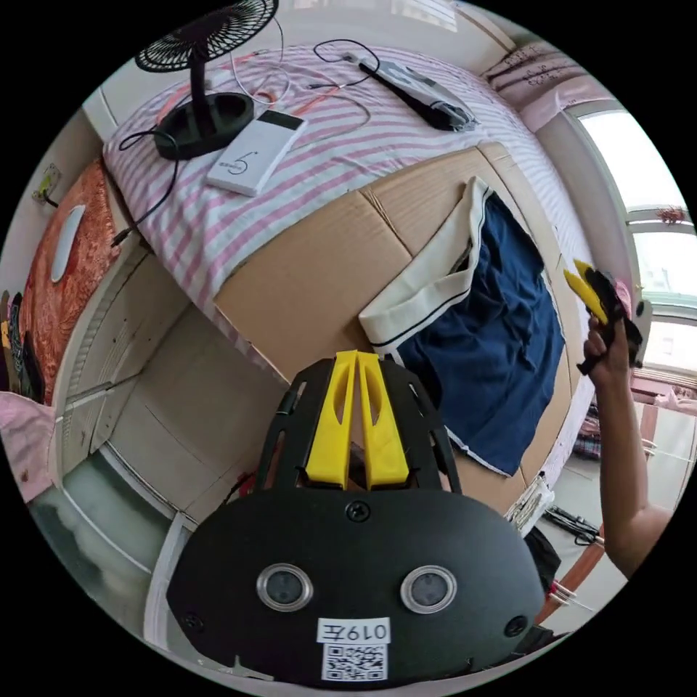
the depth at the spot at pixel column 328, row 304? 0.480 m
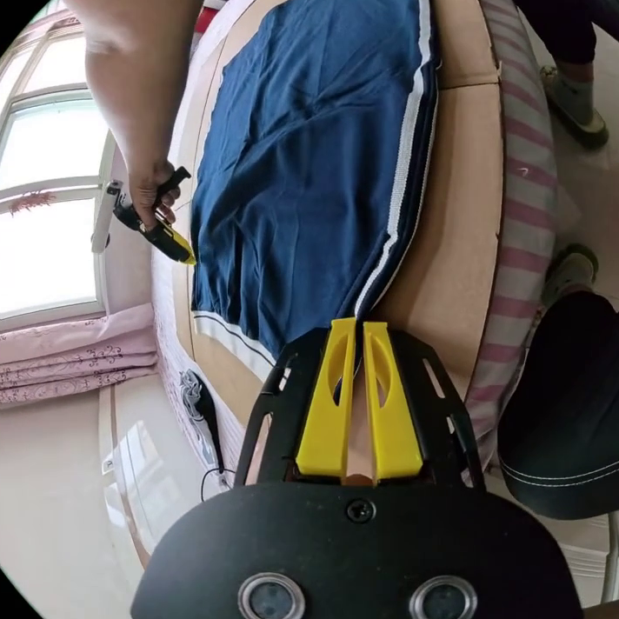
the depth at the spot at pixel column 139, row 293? 3.194 m
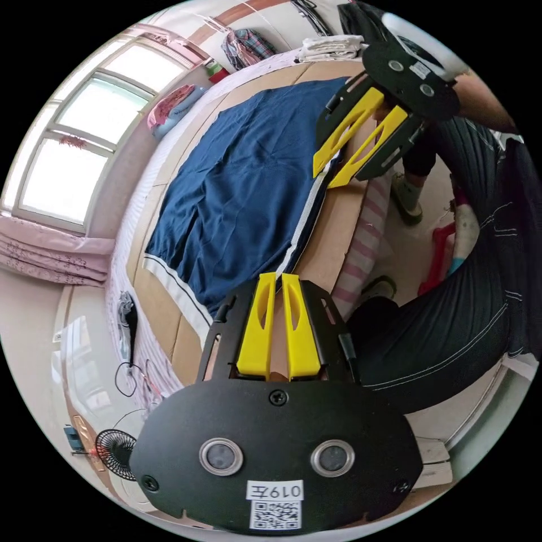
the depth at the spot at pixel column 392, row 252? 1.127 m
